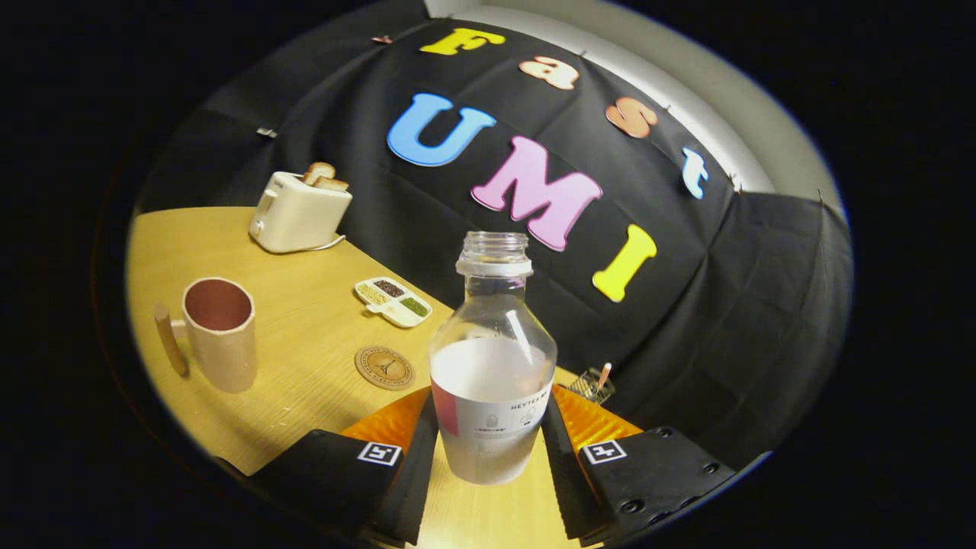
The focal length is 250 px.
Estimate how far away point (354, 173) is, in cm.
66.1
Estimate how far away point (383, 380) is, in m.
0.270
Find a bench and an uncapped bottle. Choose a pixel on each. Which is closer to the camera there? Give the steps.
Bench: pixel (305, 336), depth ≈ 26.2 cm
Uncapped bottle: pixel (493, 366), depth ≈ 9.1 cm
Compare the depths: 9.1 < 26.2
Closer: uncapped bottle
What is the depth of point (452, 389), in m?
0.092
